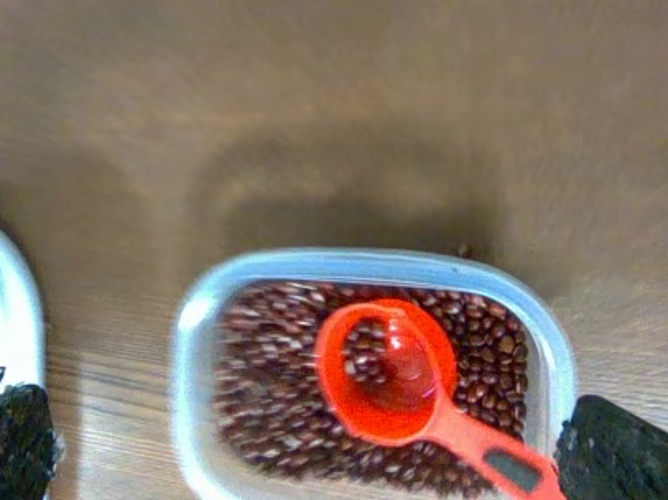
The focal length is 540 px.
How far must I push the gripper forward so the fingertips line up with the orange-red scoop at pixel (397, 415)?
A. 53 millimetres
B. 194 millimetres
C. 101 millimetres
C.
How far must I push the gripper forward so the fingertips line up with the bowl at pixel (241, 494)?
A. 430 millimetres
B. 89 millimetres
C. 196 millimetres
B.
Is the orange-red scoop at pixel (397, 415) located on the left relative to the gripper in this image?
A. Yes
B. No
B.
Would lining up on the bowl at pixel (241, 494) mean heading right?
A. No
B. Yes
A.
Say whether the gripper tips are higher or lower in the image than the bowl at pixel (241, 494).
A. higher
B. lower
A.
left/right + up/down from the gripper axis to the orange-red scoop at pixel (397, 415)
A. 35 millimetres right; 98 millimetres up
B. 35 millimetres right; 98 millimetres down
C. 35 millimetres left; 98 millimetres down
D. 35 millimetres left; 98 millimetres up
B.
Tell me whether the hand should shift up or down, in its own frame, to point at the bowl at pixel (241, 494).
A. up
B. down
B.
